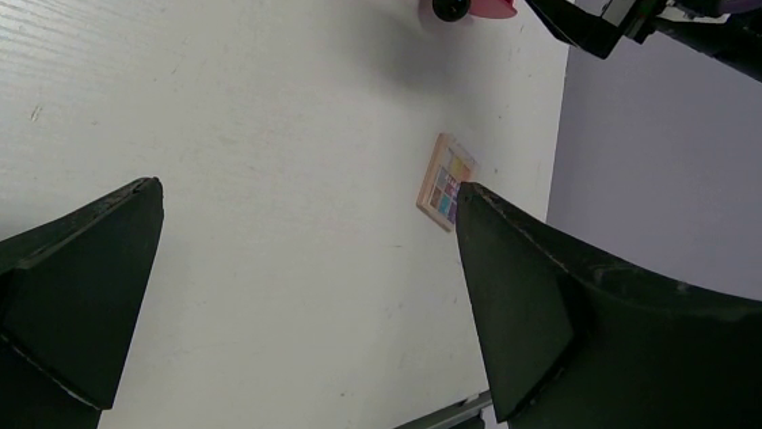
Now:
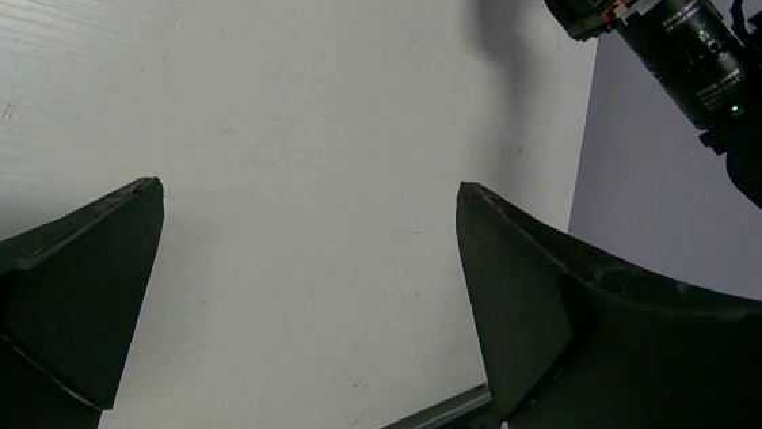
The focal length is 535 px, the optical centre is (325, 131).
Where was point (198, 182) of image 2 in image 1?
[201, 187]
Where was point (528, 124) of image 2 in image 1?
[501, 147]
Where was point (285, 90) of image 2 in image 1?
[281, 105]
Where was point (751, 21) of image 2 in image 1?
moved
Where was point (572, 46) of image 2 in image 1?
[541, 76]
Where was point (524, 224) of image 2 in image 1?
on the gripper
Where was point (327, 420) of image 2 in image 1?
[316, 427]
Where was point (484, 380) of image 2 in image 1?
[464, 396]
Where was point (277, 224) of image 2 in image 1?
[272, 231]
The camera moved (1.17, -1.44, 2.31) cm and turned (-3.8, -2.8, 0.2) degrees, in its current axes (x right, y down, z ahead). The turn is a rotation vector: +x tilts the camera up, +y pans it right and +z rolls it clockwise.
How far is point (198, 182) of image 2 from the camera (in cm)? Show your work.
Match in image 1: (201, 187)
Lens distortion: small
Corrected for the turn = (201, 187) rotated by (3.8, 2.8, -0.2) degrees = (229, 151)
Parallax in x = 229 - 198 = 31 px
Pixels from centre = 229 - 325 = -96 px
Depth = (focal length × move right - pixels from centre × move ahead) / parallax = (535 × 1.17 - (-96) × 2.31) / 31 = (625.95 - (-221.76)) / 31 = 847.71 / 31 = 27.3 cm
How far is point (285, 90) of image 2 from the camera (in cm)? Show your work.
Match in image 1: (281, 105)
Lens distortion: small
Corrected for the turn = (281, 105) rotated by (3.8, 2.8, -0.2) degrees = (307, 69)
Parallax in x = 307 - 285 = 22 px
Pixels from centre = 307 - 325 = -18 px
Depth = (focal length × move right - pixels from centre × move ahead) / parallax = (535 × 1.17 - (-18) × 2.31) / 22 = (625.95 - (-41.58)) / 22 = 667.53 / 22 = 30.3 cm
